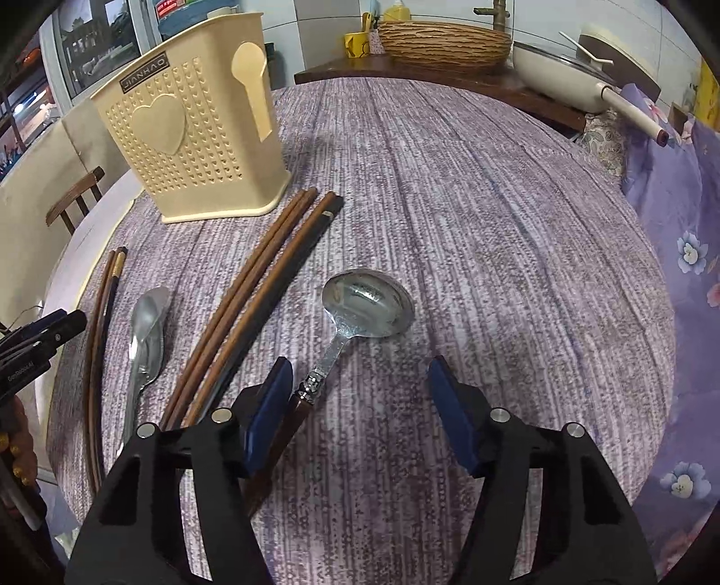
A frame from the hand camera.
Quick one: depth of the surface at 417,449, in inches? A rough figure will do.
4 in
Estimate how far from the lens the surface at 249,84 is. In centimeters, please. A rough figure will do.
14 cm
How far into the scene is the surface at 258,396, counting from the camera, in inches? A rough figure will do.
3 in
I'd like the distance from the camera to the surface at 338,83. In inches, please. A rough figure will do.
17 in
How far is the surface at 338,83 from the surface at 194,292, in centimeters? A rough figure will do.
50 cm
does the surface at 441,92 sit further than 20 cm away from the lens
Yes
